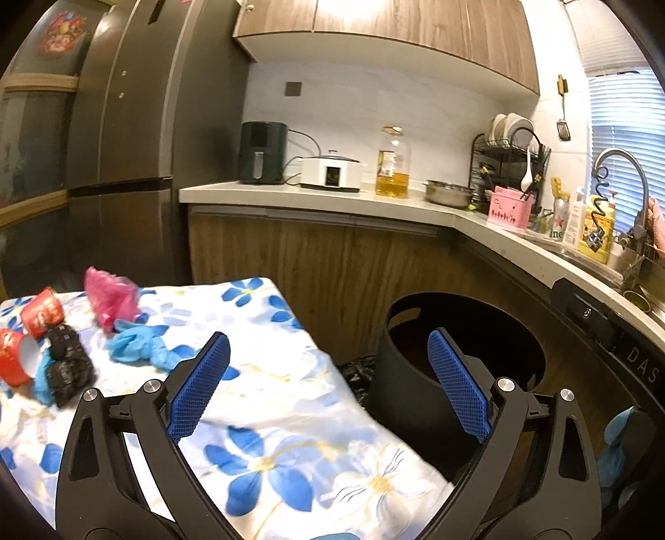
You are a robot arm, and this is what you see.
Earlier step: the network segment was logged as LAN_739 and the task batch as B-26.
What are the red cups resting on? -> The floral tablecloth
Range to the white cooker at (331,170)? Reply in plain English. -> Depth: 38.6 inches.
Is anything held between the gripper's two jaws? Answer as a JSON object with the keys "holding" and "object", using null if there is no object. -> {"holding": false, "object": null}
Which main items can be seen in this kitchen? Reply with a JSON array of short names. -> ["fridge", "black air fryer", "white cooker", "bottle of yellow liquid", "metal pot", "dish rack", "plates", "pink basket", "hanging spatula", "faucet", "large dark bin", "floral tablecloth", "red cups", "crumpled pink plastic", "crumpled blue item", "crumpled black plastic"]
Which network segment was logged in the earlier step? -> The network segment was logged as LAN_739.
